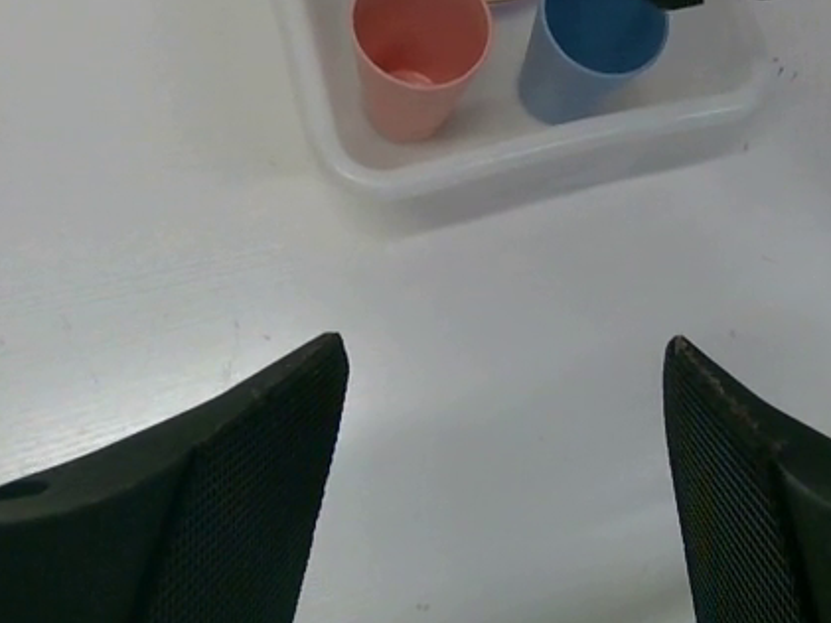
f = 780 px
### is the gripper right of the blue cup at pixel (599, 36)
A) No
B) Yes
A) No

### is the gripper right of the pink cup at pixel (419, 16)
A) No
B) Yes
B) Yes

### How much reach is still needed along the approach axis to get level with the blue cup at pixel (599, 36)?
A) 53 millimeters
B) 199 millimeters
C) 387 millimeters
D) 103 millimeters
C) 387 millimeters

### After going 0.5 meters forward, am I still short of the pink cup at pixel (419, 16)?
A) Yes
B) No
B) No

